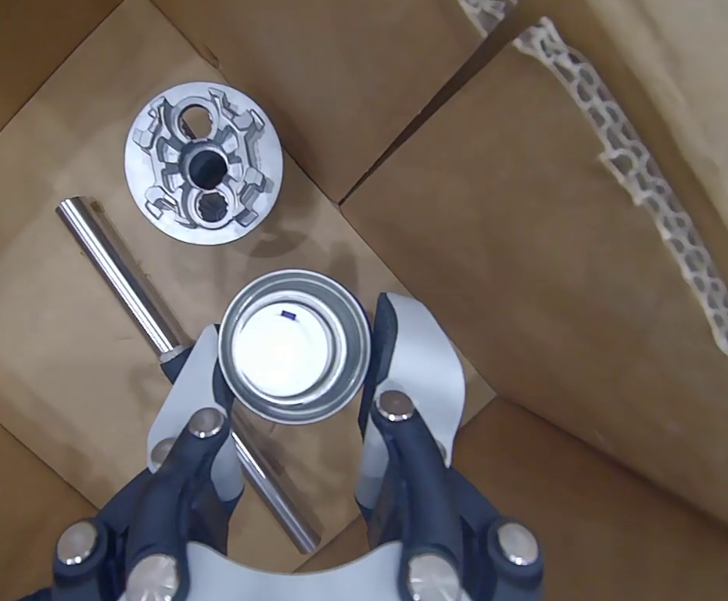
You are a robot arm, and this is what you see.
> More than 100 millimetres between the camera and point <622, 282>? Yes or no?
no
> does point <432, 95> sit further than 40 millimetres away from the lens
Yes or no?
yes
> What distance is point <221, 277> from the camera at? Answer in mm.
192
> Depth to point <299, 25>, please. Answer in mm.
95
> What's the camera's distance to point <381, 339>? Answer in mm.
107
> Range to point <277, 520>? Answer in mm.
203
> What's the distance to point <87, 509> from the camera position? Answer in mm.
188
